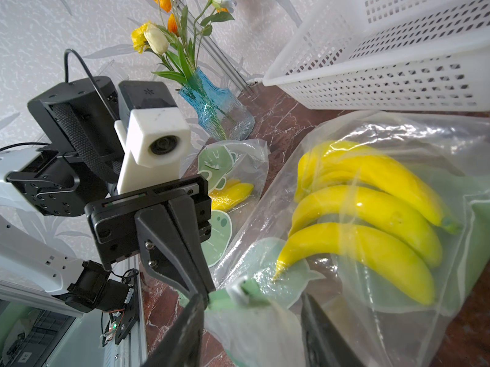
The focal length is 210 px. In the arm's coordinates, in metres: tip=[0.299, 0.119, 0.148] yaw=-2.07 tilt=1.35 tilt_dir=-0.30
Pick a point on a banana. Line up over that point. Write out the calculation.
Banana: pixel (376, 207)
Going straight down, the gripper lands at: (367, 355)
Gap right in the picture ≈ 0.059 m
Gap up in the picture ≈ 0.091 m
Picture right, in the arm's axes = (cos(yaw), sin(yaw)) = (cos(-2.07), sin(-2.07)) = (-0.479, -0.878)
Picture up, in the arm's axes = (-sin(yaw), cos(yaw)) = (0.878, -0.479)
Move = gap right * picture right + gap up * picture up = 0.059 * (-0.479, -0.878) + 0.091 * (0.878, -0.479) = (0.052, -0.095) m
New position = tip + move = (0.299, 0.119) + (0.052, -0.095) = (0.351, 0.024) m
Distance to move = sqrt(0.052^2 + (-0.095)^2) = 0.108 m
Lined up before the move (within 0.02 m)? 0.108 >= 0.02, so no
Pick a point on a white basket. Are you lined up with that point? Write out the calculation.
White basket: pixel (429, 55)
Going straight down, the gripper lands at: (367, 355)
Gap right in the picture ≈ 0.141 m
Gap up in the picture ≈ 0.144 m
Picture right, in the arm's axes = (cos(yaw), sin(yaw)) = (cos(-2.07), sin(-2.07)) = (-0.479, -0.878)
Picture up, in the arm's axes = (-sin(yaw), cos(yaw)) = (0.878, -0.479)
Move = gap right * picture right + gap up * picture up = 0.141 * (-0.479, -0.878) + 0.144 * (0.878, -0.479) = (0.059, -0.193) m
New position = tip + move = (0.299, 0.119) + (0.059, -0.193) = (0.358, -0.074) m
Distance to move = sqrt(0.059^2 + (-0.193)^2) = 0.202 m
Lined up (within 0.02 m)? 0.202 >= 0.02, so no
